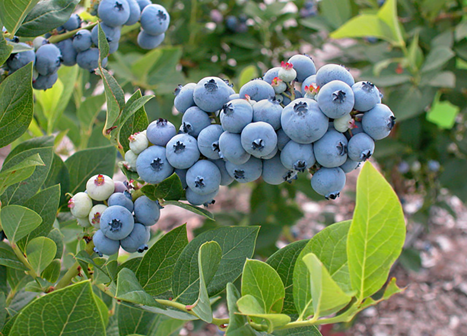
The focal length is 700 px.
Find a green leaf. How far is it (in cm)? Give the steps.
Pixel: (374, 233)
Edge pixels: (368, 296), (378, 172)
Span in the image = √((378 - 368)² + (296 - 172)²) = 124 px
Real span ≈ 4.2 cm
Depth = focal length · real span / span in the image = 700 · 4.2 / 124 = 23.7 cm
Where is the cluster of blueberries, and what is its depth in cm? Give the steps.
Pixel: (264, 131)
Edge pixels: (124, 155), (390, 111)
Span in the image = √((390 - 124)² + (155 - 111)²) = 270 px
Real span ≈ 10.0 cm
Depth = focal length · real span / span in the image = 700 · 10.0 / 270 = 25.9 cm
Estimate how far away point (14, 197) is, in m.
0.309
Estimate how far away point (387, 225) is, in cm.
23.5
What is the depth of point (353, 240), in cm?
23.6
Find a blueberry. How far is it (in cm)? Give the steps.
Pixel: (304, 121)
Edge pixels: (284, 107), (323, 134)
Span in the image = √((323 - 284)² + (134 - 107)²) = 47 px
Real span ≈ 1.7 cm
Depth = focal length · real span / span in the image = 700 · 1.7 / 47 = 25.3 cm
